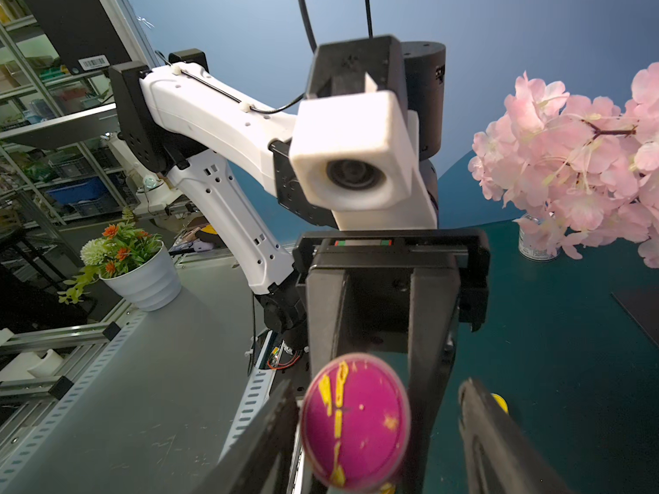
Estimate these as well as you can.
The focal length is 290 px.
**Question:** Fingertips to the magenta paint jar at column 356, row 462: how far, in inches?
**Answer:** 0.8 in

